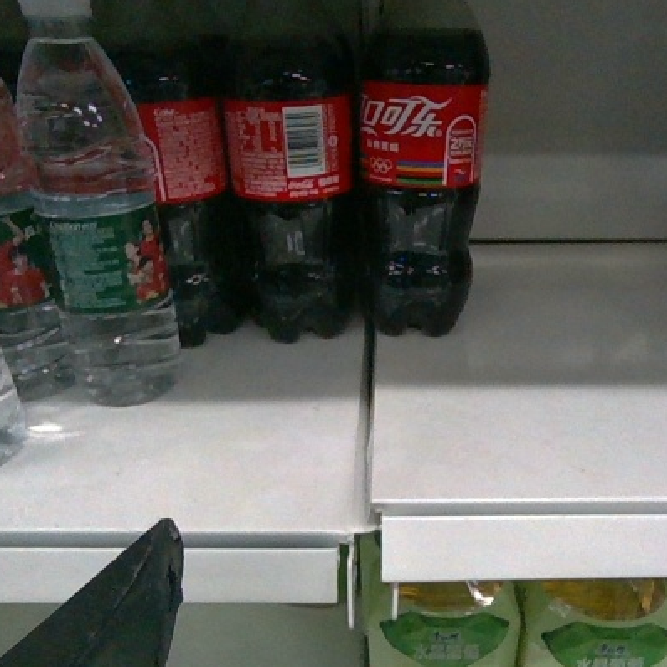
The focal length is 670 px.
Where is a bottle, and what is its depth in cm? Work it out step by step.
Pixel: (426, 54)
Edge pixels: (360, 147), (479, 154)
Apparent size = sqrt((479 - 360)^2 + (154 - 147)^2) = 119 px
Actual size: about 7.2 cm
Distance = focal length * actual size / apparent size = 670 * 7.2 / 119 = 40.5 cm
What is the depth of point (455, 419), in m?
0.373
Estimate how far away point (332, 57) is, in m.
0.384
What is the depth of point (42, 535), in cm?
31.1
